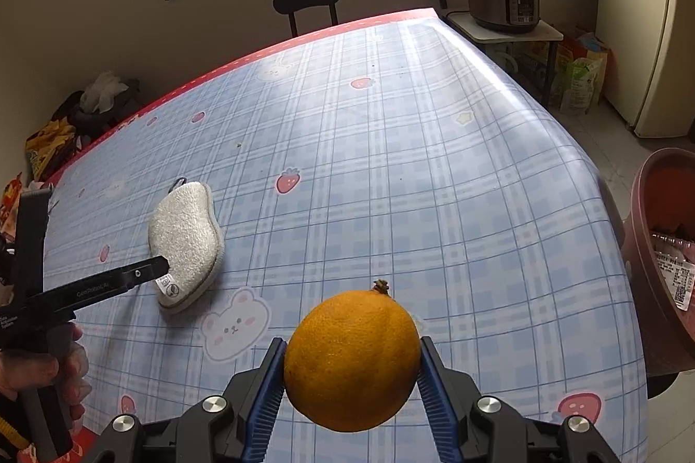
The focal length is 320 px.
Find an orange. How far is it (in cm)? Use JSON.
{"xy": [351, 360], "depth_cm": 9.3}
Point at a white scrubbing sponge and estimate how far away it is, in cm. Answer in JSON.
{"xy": [184, 231], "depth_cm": 27.1}
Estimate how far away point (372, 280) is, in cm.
22.4
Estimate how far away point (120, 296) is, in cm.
30.5
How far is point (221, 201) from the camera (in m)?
0.32
